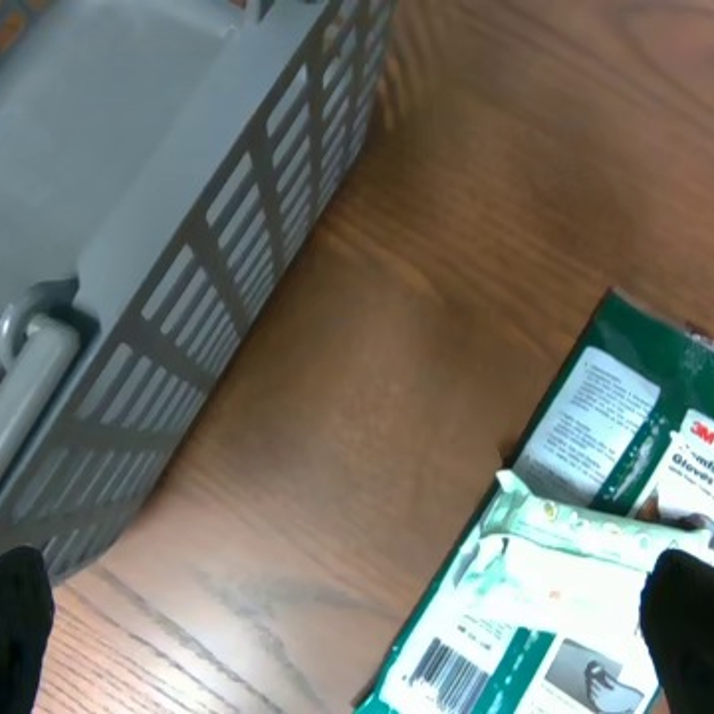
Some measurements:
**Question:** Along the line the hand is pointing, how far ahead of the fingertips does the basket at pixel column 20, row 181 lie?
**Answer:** 34.0 centimetres

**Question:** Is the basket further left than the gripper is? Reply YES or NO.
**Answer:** YES

